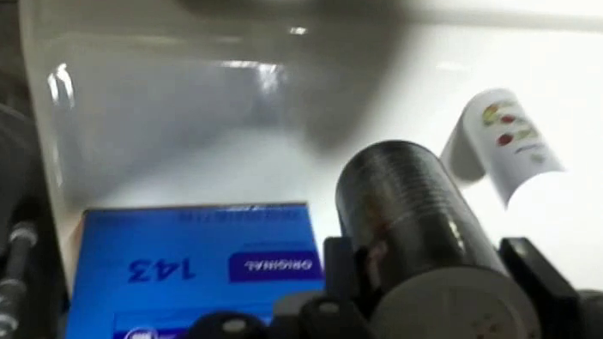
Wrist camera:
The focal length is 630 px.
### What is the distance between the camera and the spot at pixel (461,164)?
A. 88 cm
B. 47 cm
B

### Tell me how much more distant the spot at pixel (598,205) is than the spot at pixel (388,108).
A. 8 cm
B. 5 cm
A

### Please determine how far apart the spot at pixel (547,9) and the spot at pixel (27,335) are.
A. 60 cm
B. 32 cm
A

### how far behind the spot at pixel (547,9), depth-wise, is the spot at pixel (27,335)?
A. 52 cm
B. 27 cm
B

